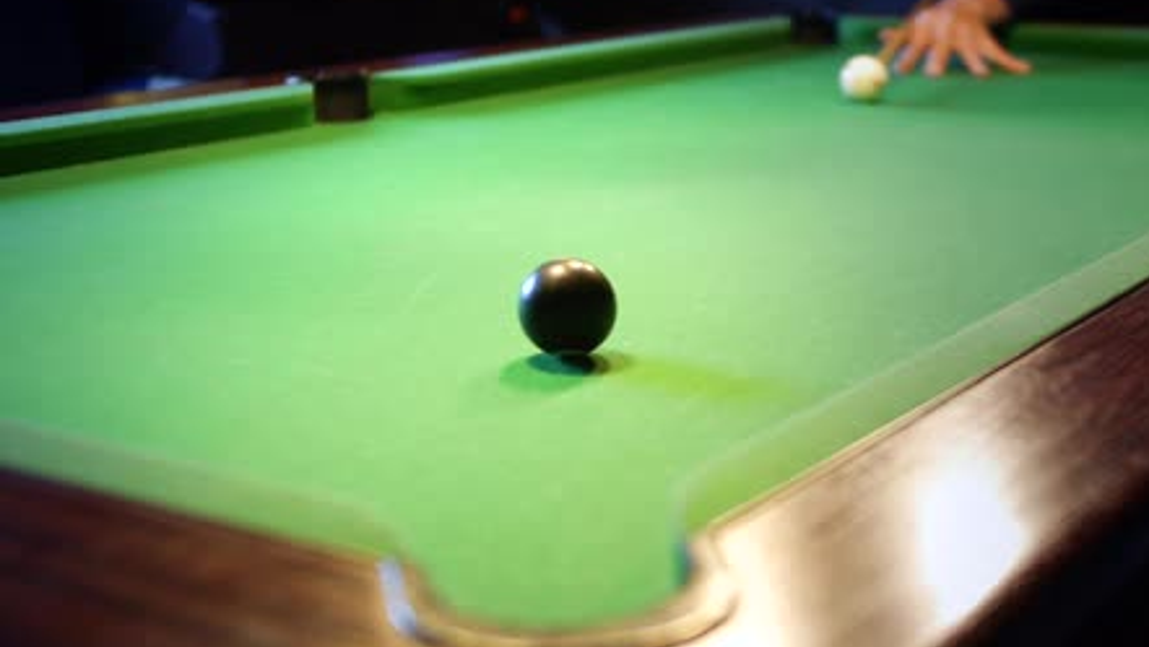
* **required jaw opening for the black eight ball at (568, 307):** 0.05 m
* **measured distance the cue stick at (926, 1) to the black eight ball at (568, 307):** 1.16 m
* **closer to viewer the black eight ball at (568, 307) vs the cue stick at (926, 1):** The black eight ball
